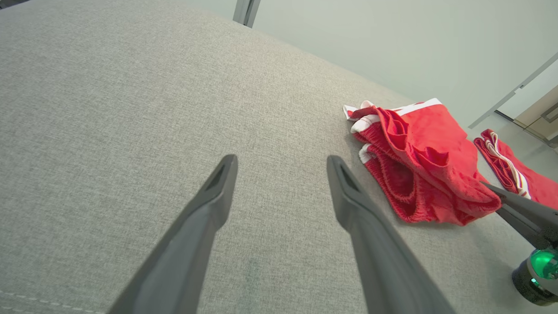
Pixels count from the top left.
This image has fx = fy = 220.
How much distance separates the camera from the spot at pixel column 262, row 5?
Answer:
62.7 cm.
The garment at column 420, row 162 is how far from the camera?
Answer:
19.9 cm.
Verify: the spot at pixel column 93, row 150 has smaller depth from the camera than the spot at pixel column 122, row 19.
Answer:
Yes.
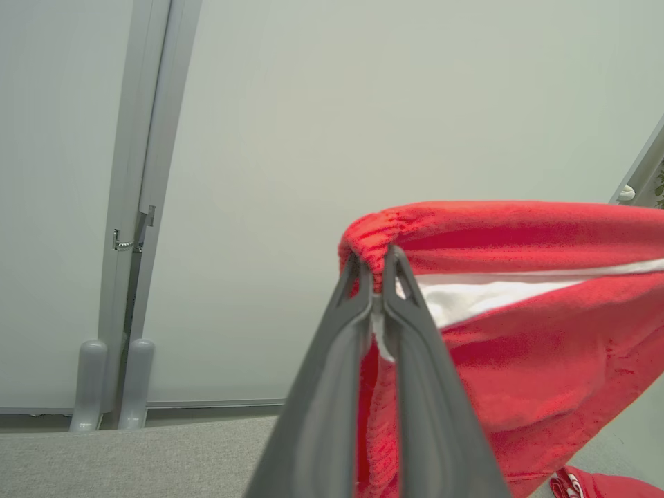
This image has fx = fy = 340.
How much distance separates the camera from the spot at pixel column 242, row 404?
Answer:
72.0 cm.
The spot at pixel column 476, row 122 is how far from the camera?
Answer:
52.9 cm.
Verify: the spot at pixel column 68, row 37 has smaller depth from the camera than the spot at pixel column 263, row 146.
Answer:
Yes.
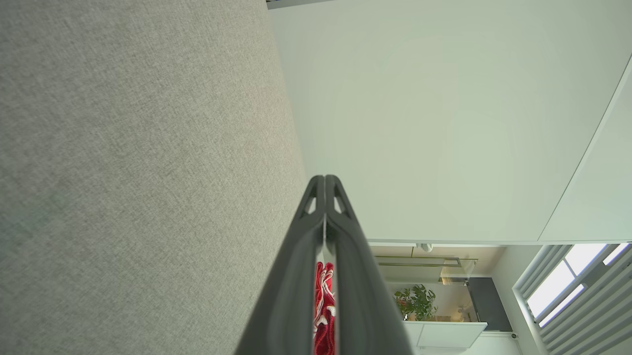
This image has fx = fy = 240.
How much distance separates the camera from the spot at pixel column 404, row 210?
Answer:
91.8 cm.
The spot at pixel column 561, row 183 is how far from the camera?
Answer:
75.3 cm.
Verify: the spot at pixel column 474, row 75 has smaller depth from the camera than the spot at pixel column 455, row 268.
Answer:
Yes.
